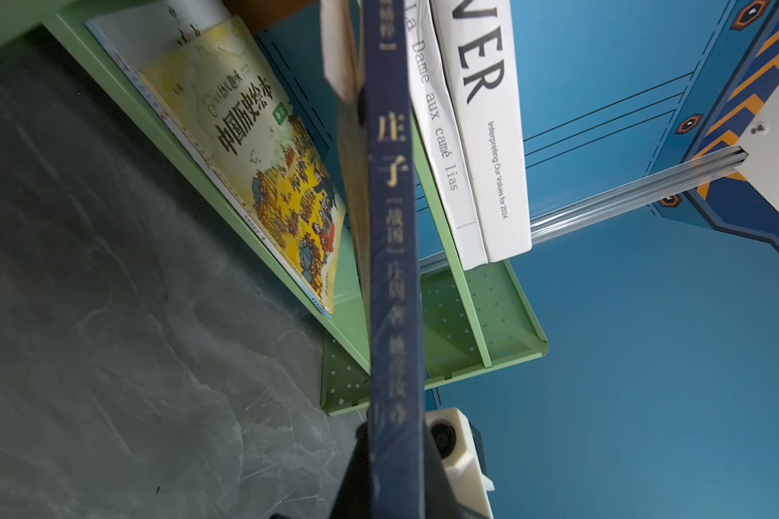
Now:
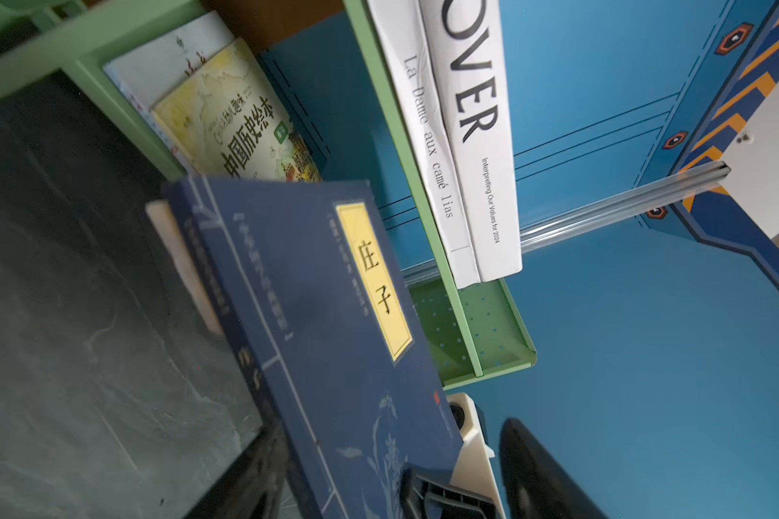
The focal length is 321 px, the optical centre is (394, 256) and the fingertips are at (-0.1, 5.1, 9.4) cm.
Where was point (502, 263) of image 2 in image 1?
[510, 240]
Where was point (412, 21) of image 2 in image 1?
out of view
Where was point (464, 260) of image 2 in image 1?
[470, 238]
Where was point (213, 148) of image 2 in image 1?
[207, 119]
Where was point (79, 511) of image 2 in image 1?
[69, 496]
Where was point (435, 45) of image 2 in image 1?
out of view
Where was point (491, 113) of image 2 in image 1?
[497, 69]
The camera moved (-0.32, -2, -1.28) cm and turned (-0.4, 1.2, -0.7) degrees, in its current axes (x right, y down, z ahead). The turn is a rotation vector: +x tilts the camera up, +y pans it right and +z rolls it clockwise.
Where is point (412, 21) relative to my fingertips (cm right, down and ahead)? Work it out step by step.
Match in image 1: out of view, so can't triangulate
Depth by eye ≈ 17.2 cm
Right of the camera ≈ 1.0 cm
Down from the camera ≈ -11.8 cm
Offset = (right, down, depth) − fingertips = (1.0, -11.8, 17.2) − (-0.1, 5.1, 9.4) = (1.1, -16.9, 7.8) cm
Between the fingers? no
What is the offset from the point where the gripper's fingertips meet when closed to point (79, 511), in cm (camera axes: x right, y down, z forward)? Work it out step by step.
Match in image 1: (69, 496)
Lens distortion: small
Corrected for the turn = (69, 496) rotated by (0.4, -1.2, 0.7) degrees = (54, 494)
Parallax in x = 54 − 79 = -25 px
Pixels from centre = 54 − 394 = -340 px
Depth = (focal length × move right − pixels from centre × move ahead) / parallax = (321 × (-0.32) − (-340) × (-1.28)) / (-25) = (-102.72 − 435.2) / (-25) = -537.92 / (-25) = 21.5 cm
Right of the camera ≈ -21.2 cm
Down from the camera ≈ 16.1 cm
Offset = (right, down, depth) − fingertips = (-21.2, 16.1, 21.5) − (-0.1, 5.1, 9.4) = (-21.1, 11.0, 12.1) cm
Between the fingers? no
